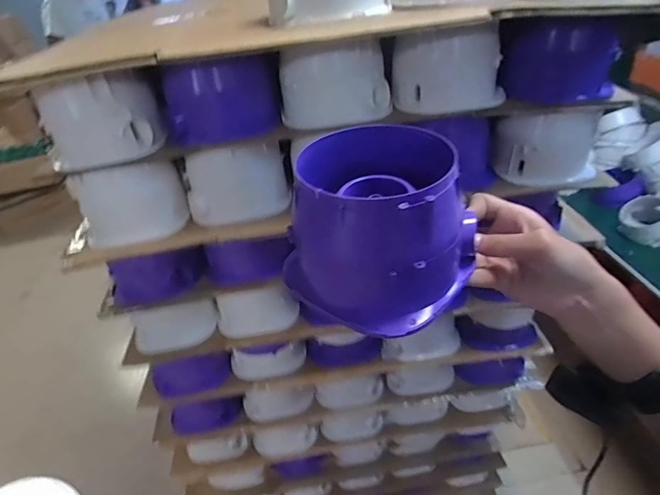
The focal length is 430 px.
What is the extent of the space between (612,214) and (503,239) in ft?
3.768

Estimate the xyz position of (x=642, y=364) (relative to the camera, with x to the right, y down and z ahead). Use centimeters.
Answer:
(25.5, 9.6, 34.9)

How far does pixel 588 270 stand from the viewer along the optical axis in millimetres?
323

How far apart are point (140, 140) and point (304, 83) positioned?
20.8 centimetres

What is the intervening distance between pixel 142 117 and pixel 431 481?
118.4 cm

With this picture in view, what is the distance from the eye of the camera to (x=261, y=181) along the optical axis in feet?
1.780

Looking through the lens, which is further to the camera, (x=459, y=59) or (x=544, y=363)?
(x=544, y=363)

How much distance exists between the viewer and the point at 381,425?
885mm

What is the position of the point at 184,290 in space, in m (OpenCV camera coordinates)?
(-0.213, 0.063, 0.628)

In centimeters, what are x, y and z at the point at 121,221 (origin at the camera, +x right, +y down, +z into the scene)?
(-26.3, -3.3, 54.0)

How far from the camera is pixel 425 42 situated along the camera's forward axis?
0.483 metres

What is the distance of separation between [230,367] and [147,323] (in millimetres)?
164

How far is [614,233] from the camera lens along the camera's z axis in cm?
121.0

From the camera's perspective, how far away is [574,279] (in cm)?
32.0

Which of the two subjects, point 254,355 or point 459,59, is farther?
point 254,355

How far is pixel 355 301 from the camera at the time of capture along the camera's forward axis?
31.6cm

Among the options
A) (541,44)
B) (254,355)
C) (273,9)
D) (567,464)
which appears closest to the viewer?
(273,9)

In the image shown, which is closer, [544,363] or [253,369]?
[253,369]

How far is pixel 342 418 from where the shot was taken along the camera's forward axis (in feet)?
2.840

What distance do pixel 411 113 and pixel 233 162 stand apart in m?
0.226

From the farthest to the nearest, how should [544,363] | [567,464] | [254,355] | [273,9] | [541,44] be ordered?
[567,464] > [544,363] > [254,355] > [541,44] > [273,9]

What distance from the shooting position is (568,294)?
330 millimetres

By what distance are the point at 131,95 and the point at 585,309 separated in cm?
50.5
